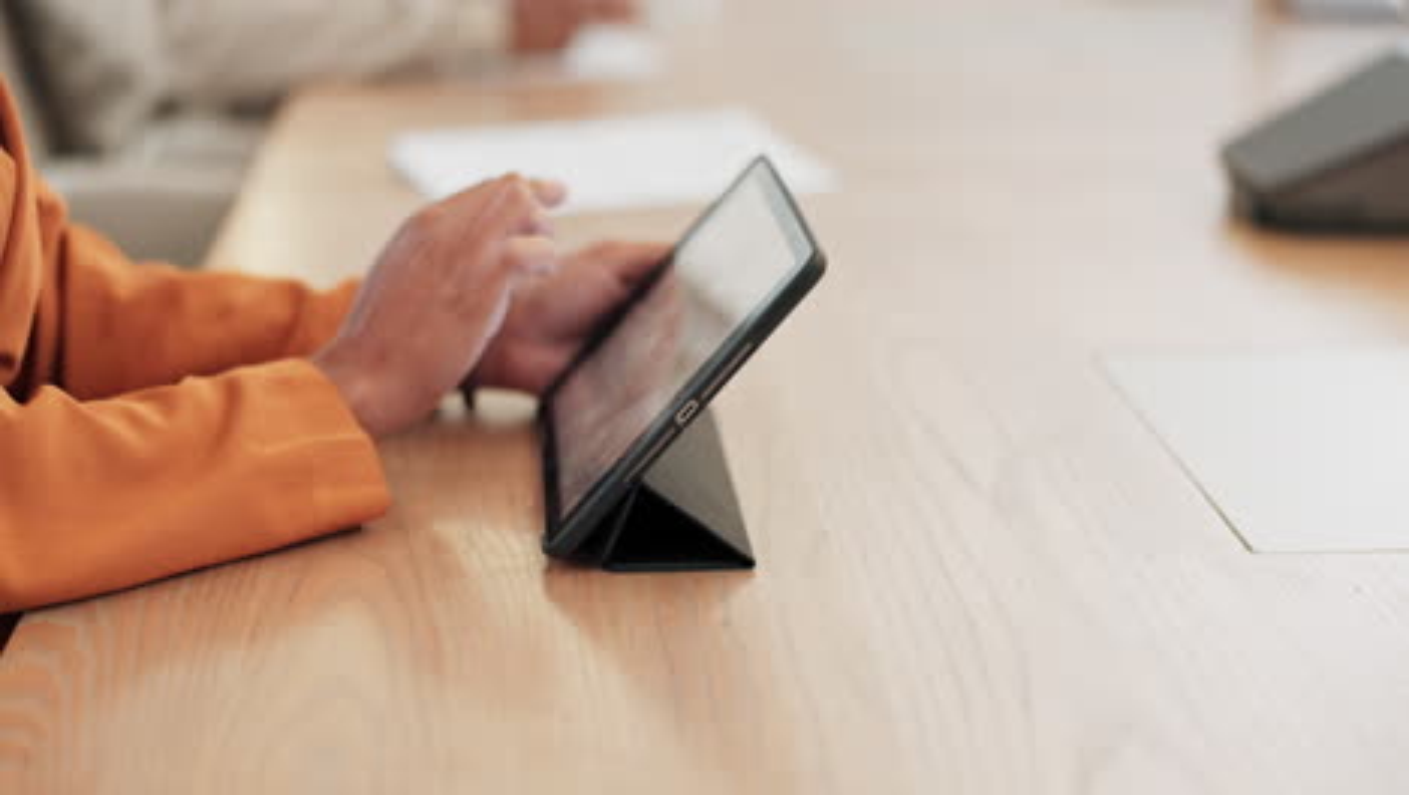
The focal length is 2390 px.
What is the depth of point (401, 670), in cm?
93.7
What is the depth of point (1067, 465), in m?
1.087
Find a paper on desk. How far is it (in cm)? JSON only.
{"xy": [609, 158], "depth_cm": 159.3}
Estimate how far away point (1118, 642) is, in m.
0.948
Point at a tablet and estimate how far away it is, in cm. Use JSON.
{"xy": [672, 350], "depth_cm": 104.4}
